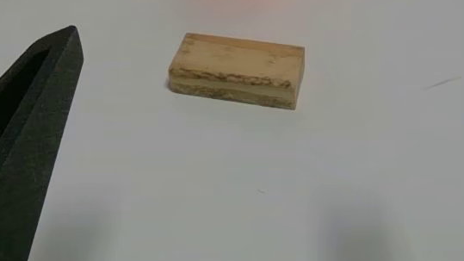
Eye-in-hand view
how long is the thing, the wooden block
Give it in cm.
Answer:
6.4 cm.
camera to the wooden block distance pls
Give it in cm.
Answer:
26.6 cm.
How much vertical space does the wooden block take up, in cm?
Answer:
1.5 cm.
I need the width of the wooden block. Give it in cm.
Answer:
3.2 cm.
